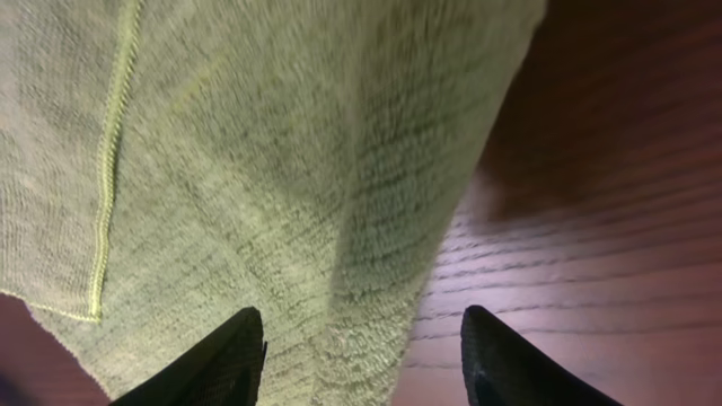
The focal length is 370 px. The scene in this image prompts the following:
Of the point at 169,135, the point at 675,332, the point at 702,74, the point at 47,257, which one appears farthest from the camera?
the point at 47,257

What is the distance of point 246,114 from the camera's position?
12.0 centimetres

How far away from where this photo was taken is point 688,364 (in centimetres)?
10.3

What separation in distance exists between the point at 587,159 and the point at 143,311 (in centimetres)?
19.6

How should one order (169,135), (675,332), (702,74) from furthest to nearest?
(169,135) → (675,332) → (702,74)

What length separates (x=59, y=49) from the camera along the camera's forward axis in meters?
0.133

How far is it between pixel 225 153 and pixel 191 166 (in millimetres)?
16

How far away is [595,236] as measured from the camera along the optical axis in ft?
0.323

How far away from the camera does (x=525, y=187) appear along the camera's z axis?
10.0 cm

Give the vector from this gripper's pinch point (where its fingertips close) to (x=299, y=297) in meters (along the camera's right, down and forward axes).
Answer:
(-0.022, 0.002, 0.046)

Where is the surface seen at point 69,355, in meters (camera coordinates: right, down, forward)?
(-0.181, 0.097, 0.227)

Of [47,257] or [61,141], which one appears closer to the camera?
[61,141]

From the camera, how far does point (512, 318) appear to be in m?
0.116

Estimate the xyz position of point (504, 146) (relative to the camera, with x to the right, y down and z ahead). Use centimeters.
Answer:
(3.9, -1.5, 9.7)

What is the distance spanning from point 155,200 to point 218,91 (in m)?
0.058

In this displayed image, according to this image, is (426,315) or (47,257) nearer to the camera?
(426,315)

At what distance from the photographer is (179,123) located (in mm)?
129

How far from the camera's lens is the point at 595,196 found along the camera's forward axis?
3.73 inches

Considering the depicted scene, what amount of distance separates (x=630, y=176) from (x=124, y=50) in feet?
0.519

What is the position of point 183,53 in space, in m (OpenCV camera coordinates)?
(-0.056, -0.048, 0.117)

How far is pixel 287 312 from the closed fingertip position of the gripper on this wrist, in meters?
0.059

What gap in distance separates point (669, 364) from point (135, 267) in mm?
203

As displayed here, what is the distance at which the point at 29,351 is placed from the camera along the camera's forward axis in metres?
0.242

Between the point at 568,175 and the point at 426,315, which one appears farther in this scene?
the point at 426,315

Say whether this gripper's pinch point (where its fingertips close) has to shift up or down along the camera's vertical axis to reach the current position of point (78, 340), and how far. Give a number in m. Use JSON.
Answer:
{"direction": "down", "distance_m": 0.047}

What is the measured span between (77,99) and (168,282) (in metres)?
0.083

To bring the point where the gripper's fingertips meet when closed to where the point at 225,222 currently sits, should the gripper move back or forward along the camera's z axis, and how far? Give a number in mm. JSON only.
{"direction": "forward", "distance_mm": 44}
